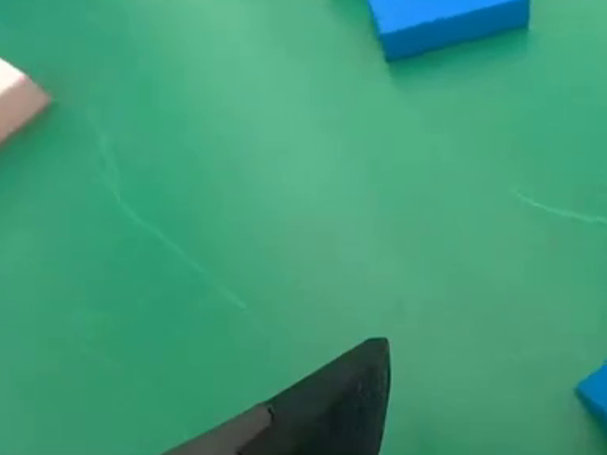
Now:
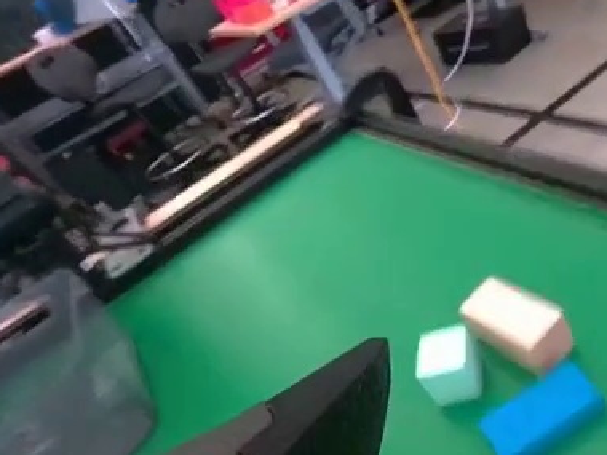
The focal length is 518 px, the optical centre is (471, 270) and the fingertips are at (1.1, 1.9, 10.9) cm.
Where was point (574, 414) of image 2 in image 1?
[487, 9]
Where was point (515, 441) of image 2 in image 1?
[402, 20]
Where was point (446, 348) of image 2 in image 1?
out of view
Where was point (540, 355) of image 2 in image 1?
out of view
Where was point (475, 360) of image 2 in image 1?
out of view
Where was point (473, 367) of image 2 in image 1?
out of view
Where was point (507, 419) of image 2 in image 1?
out of view
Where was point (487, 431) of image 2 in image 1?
[373, 3]
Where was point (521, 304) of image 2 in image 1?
out of view
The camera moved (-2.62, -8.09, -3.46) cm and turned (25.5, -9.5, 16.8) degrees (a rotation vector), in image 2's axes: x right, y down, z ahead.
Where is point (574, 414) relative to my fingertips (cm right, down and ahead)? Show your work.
Match in image 1: (487, 9)
Lens distortion: small
Corrected for the turn = (487, 9) rotated by (-25.5, 9.5, -16.8) degrees = (531, 249)
Disparity in y = 249 - 414 = -165 px
Pixels from centre = 249 - 270 = -21 px
Depth = (focal length × move down - pixels from centre × move ahead) / disparity = (518 × (-8.09) - (-21) × (-3.46)) / (-165) = (-4190.62 - 72.66) / (-165) = -4263.28 / (-165) = 25.8 cm
Right of the camera = (x - centre x) × depth / focal length = (574 - 471) × 25.8 / 518 = 5.1 cm
Down from the camera = (y - centre y) × depth / focal length = (414 - 270) × 25.8 / 518 = 7.2 cm
Offset = (right, down, depth) - fingertips = (5.1, 7.2, 25.8) - (1.1, 1.9, 10.9) = (4.0, 5.3, 14.9) cm
Is that point where the fingertips would close? no
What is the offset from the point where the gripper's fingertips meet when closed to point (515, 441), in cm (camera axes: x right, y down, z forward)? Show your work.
Match in image 1: (402, 20)
Lens distortion: small
Corrected for the turn = (402, 20) rotated by (-25.5, 9.5, -16.8) degrees = (461, 281)
Disparity in y = 281 - 441 = -160 px
Pixels from centre = 281 - 270 = 11 px
Depth = (focal length × move down - pixels from centre × move ahead) / disparity = (518 × (-8.09) - 11 × (-3.46)) / (-160) = (-4190.62 - (-38.06)) / (-160) = -4152.56 / (-160) = 26.0 cm
Right of the camera = (x - centre x) × depth / focal length = (515 - 471) × 26.0 / 518 = 2.2 cm
Down from the camera = (y - centre y) × depth / focal length = (441 - 270) × 26.0 / 518 = 8.6 cm
Offset = (right, down, depth) - fingertips = (2.2, 8.6, 26.0) - (1.1, 1.9, 10.9) = (1.1, 6.7, 15.1) cm
Is that point where the fingertips would close? no
